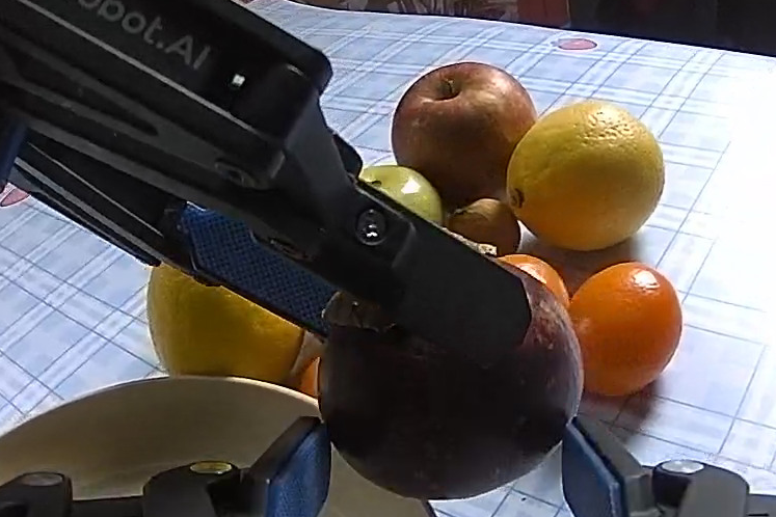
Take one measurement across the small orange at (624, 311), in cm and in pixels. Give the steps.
True size ≈ 4.0 cm
Opposite edges: (614, 263), (642, 389)
Size in the image = √((642 − 614)² + (389 − 263)²) = 129 px
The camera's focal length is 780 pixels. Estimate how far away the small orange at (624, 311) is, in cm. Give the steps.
Distance = focal length × true size / size in the image = 780 × 4.0 / 129 = 24.2 cm
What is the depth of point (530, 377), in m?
0.131
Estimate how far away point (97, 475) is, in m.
0.237
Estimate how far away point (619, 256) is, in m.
0.297
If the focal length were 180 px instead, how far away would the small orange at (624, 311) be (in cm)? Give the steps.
Distance = focal length × true size / size in the image = 180 × 4.0 / 129 = 5.6 cm
